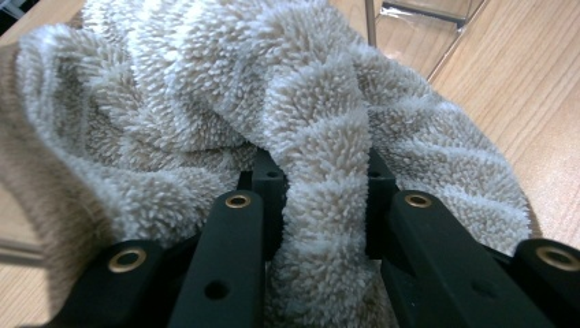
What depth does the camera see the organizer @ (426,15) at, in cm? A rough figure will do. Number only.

17

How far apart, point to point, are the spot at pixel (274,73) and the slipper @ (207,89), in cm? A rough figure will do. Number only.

2

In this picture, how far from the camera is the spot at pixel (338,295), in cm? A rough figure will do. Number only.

7

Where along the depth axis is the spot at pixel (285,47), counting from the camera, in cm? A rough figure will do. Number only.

8

